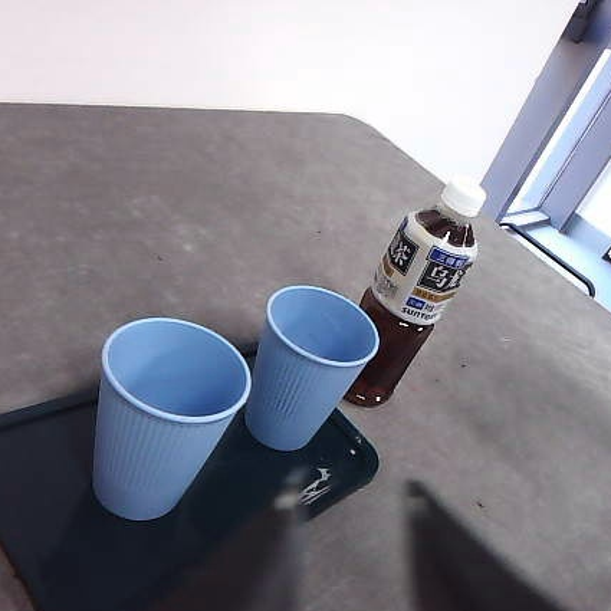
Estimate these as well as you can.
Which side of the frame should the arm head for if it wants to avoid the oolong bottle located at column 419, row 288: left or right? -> left
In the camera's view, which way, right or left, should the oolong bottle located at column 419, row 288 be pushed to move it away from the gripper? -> right
